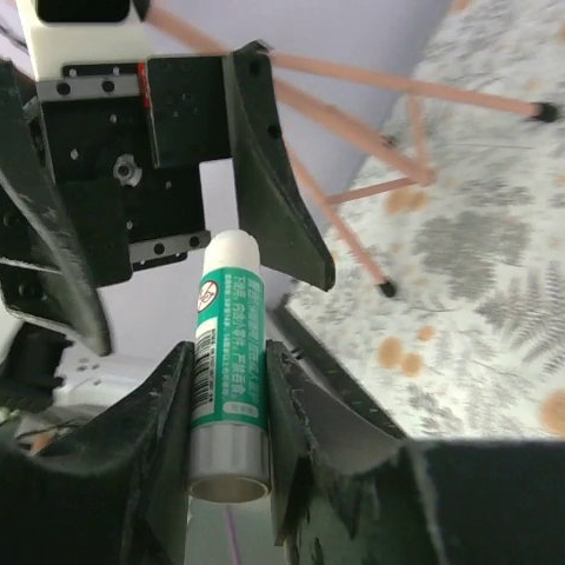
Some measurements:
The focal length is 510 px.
**Planning a pinch grasp on the glue stick: how wide is it (cm)?**
Approx. 1.7 cm.

**What depth would a depth sensor at the camera report for the glue stick (cm)?**
Approx. 11.3 cm.

